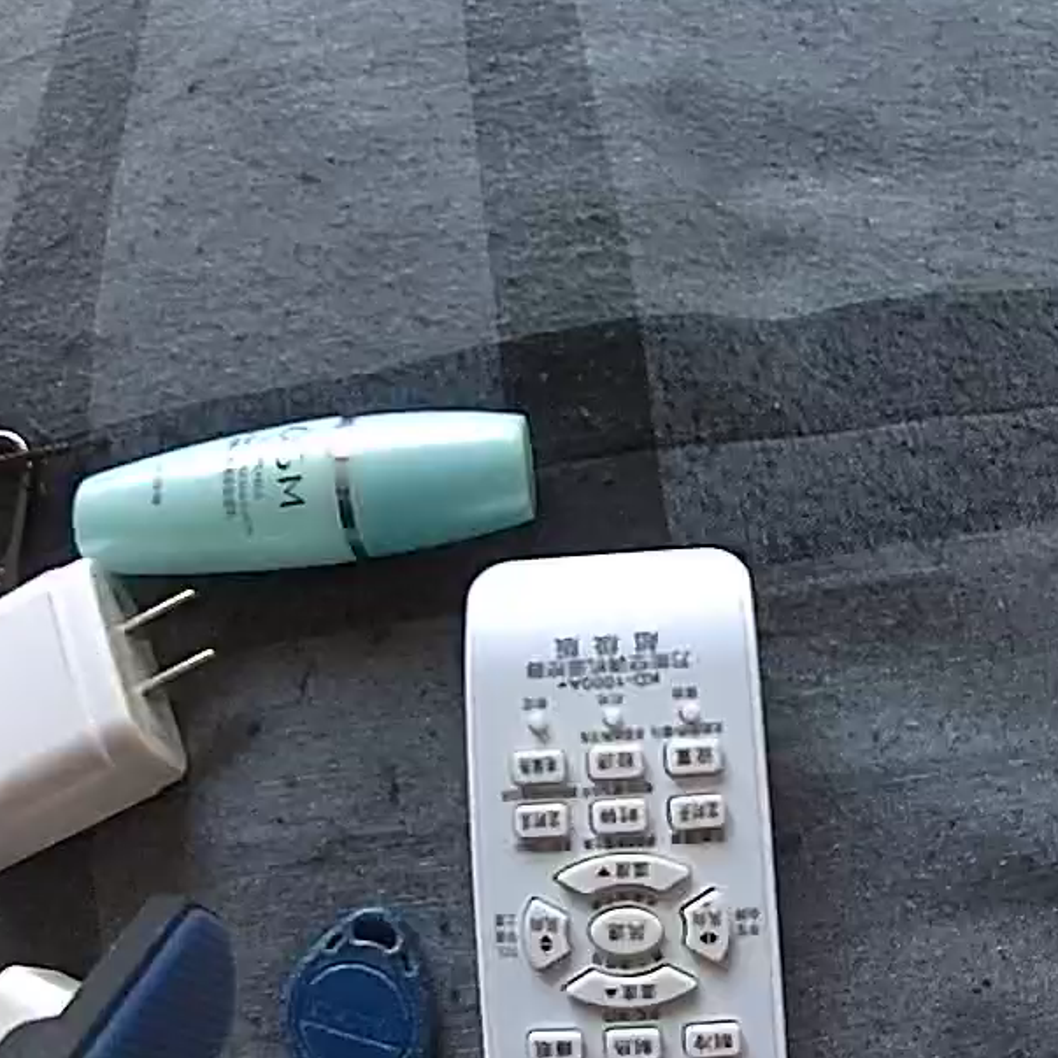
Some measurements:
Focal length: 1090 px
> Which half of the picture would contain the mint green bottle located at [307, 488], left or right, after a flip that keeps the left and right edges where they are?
Left.
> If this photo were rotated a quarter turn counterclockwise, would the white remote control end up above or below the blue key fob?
Above.
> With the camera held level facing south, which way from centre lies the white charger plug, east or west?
East.
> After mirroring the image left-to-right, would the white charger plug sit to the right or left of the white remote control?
Right.
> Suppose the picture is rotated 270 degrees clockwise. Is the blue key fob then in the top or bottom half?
Bottom.
